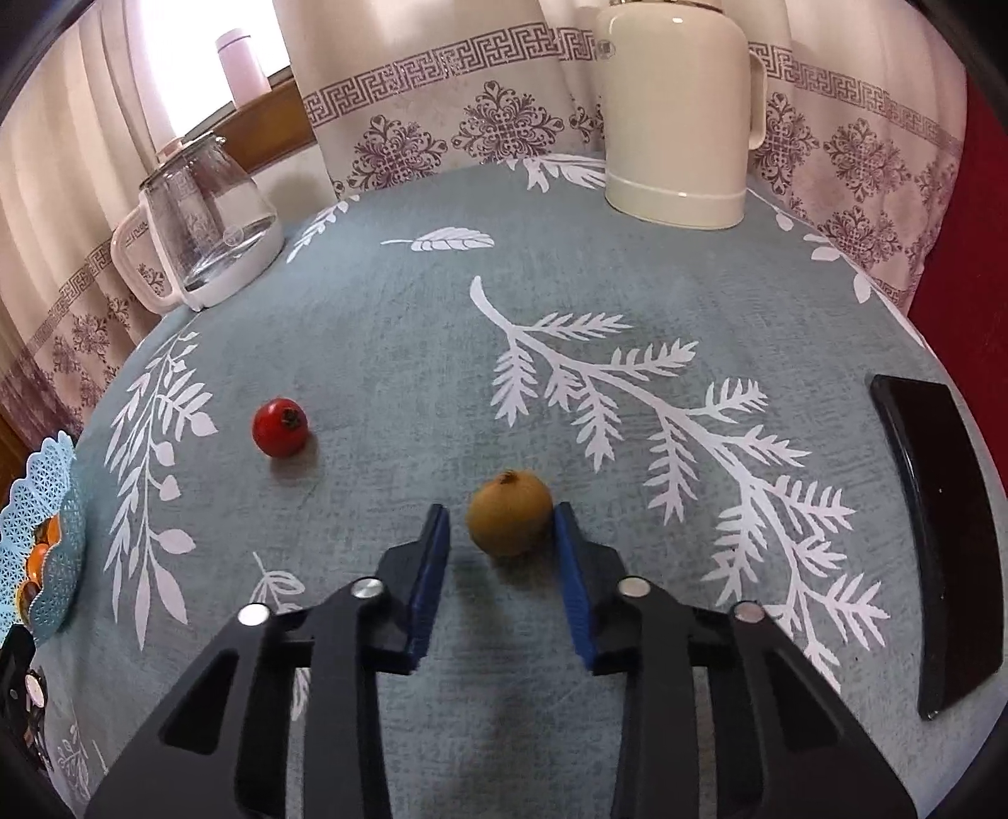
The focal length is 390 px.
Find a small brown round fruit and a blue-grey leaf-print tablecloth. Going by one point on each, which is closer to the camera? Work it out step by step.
Small brown round fruit: at (509, 512), depth ≈ 11.2 cm
Blue-grey leaf-print tablecloth: at (391, 315), depth ≈ 22.5 cm
Depths: 11.2 < 22.5
Closer to the camera: small brown round fruit
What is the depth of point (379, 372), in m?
0.20
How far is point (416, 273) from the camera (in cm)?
25.1
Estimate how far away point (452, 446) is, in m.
0.16
